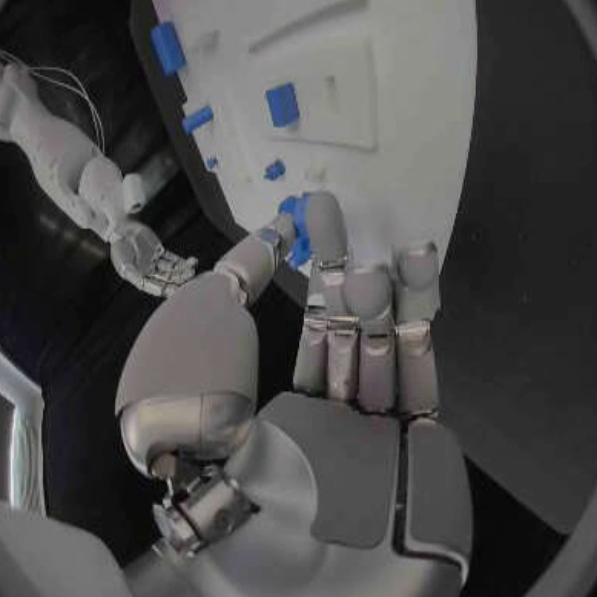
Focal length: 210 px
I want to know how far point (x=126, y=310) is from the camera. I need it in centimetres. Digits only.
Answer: 99.8
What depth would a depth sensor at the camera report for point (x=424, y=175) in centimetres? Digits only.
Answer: 10.3
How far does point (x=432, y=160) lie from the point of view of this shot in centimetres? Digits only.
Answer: 9.4
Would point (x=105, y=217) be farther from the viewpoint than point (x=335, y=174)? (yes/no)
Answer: Yes.
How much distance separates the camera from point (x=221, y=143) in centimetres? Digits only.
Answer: 23.6
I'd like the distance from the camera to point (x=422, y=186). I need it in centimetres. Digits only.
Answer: 10.8
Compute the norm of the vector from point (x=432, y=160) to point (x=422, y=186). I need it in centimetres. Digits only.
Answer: 1.6
